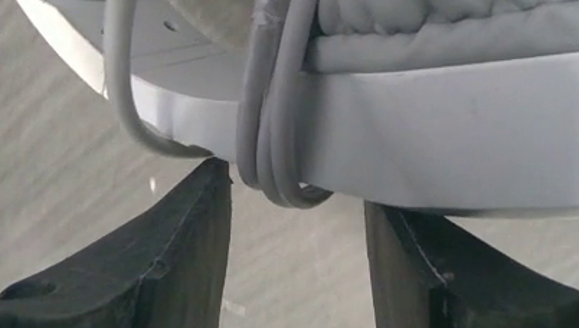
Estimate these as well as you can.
(1) From this vantage point, how far off is point [422, 189] in millimeters?
Solution: 97mm
(2) Compute the depth of point [311, 46] in camera coordinates. Report lengths in millimeters.
Solution: 105mm
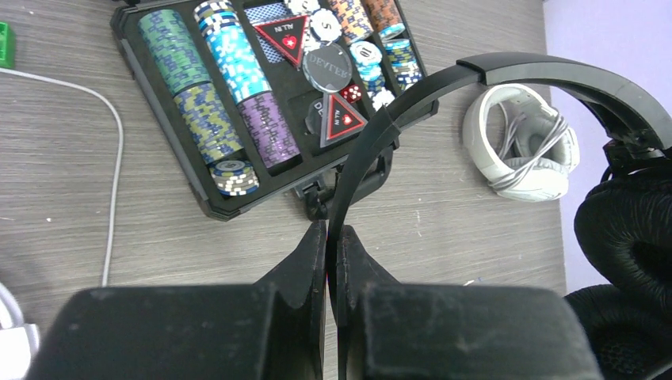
(3) From this vantage point, how far off is point [124, 51] in millimeters?
Solution: 297mm
(4) Compute the depth of point [602, 56] in camera coordinates. Report lengths in millimeters.
Solution: 643mm
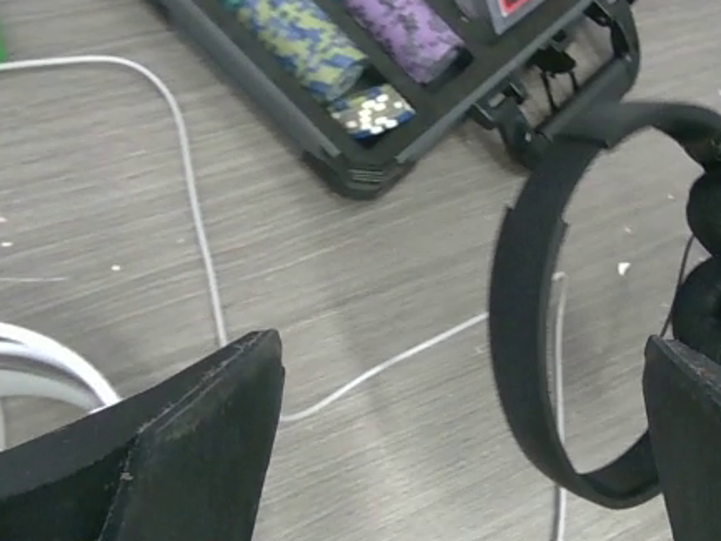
(5) From this vantage point, how far off is point [150, 110] in millimeters?
Solution: 444mm
(6) Compute the depth of point [130, 45] in camera coordinates. Report lengths in millimeters.
Solution: 453mm
